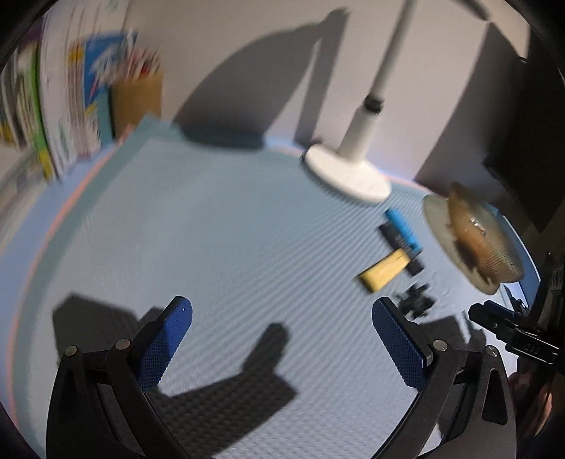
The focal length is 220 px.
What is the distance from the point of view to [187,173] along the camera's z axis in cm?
24.9

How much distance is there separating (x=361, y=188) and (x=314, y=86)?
20.2cm

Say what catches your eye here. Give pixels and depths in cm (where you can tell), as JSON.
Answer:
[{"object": "dark monitor", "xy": [530, 140]}, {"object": "amber ribbed glass bowl", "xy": [487, 243]}, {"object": "black block", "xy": [389, 234], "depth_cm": 25.9}, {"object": "brown holder", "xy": [136, 105], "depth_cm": 24.1}, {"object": "yellow bar", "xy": [384, 270], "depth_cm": 21.3}]

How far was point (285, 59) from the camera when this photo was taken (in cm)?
27.6

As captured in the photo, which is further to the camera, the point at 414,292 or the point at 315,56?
the point at 315,56

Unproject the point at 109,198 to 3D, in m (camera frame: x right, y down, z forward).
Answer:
(-0.198, -0.043, 0.191)

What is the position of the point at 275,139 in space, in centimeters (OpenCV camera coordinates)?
(-0.8, -18.8, 39.5)

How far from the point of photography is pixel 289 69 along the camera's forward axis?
29.0cm

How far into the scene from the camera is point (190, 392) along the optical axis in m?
0.110

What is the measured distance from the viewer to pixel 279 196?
0.264 metres

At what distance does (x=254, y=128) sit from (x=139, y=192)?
25.4 cm

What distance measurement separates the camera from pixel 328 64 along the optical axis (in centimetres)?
28.1

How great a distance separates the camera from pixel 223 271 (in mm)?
180

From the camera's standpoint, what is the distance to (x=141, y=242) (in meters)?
0.173

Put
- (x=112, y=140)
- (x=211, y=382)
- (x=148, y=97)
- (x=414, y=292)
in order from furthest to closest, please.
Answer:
1. (x=112, y=140)
2. (x=148, y=97)
3. (x=414, y=292)
4. (x=211, y=382)

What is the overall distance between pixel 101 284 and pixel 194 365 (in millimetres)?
105

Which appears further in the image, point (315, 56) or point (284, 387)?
point (315, 56)

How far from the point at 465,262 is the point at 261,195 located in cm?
38.3
